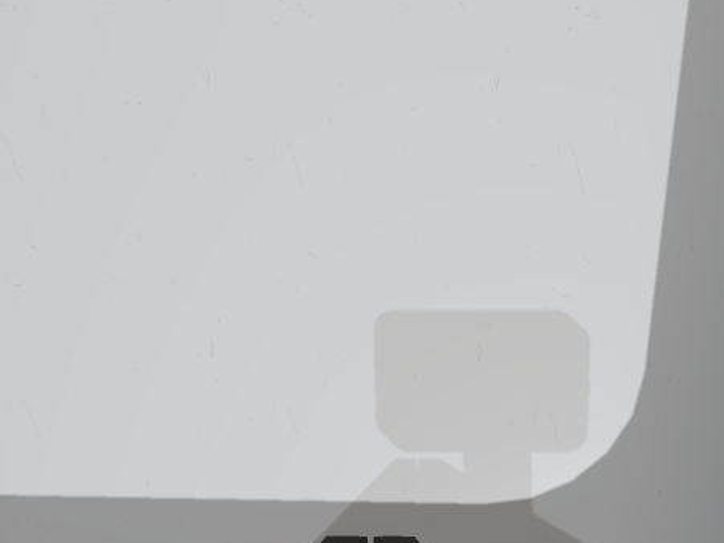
In this image, the depth of the surface at (663, 251) is roughly 8 in.
The bin at (333, 230) has a depth from the camera of 8 in.
Measured from the camera, the surface at (256, 283) is 8 in away.
The actual distance between the bin at (333, 230) and the surface at (663, 251) is close to 3 in.
The estimated distance from the surface at (12, 82) to the surface at (703, 535) is 8 in.
In the comparison between the surface at (12, 82) and the surface at (703, 535), the closer to the camera is the surface at (12, 82).
